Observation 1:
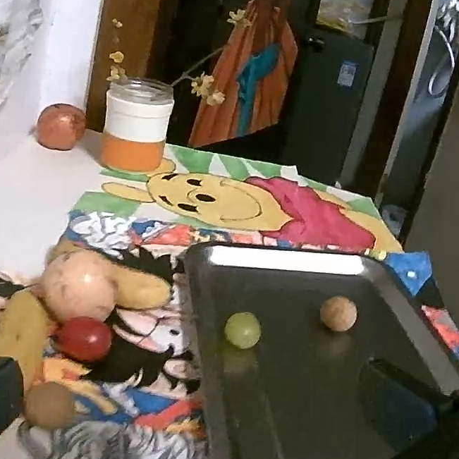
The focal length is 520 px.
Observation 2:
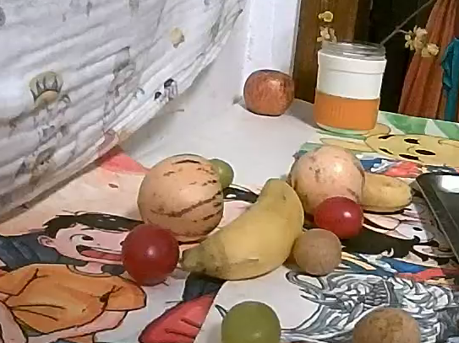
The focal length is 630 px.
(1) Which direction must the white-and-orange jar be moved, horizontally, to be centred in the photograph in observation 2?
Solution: left
